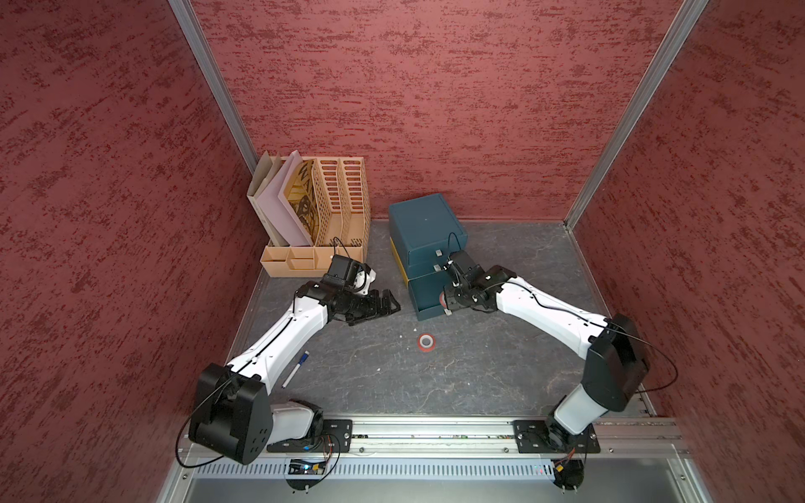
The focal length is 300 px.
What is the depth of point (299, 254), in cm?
105.2
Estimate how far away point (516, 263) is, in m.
1.112
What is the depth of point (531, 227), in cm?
122.2
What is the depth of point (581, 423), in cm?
60.1
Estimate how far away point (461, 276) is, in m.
0.676
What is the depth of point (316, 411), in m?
0.656
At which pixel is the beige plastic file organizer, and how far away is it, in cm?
(337, 226), 119.5 cm
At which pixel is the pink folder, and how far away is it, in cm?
(286, 232), 100.7 cm
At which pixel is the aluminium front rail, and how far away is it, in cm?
(375, 437), 76.5 cm
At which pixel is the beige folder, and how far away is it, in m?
(274, 239), 1.010 m
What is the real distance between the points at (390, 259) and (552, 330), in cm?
68.4
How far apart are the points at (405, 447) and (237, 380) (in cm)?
48.8
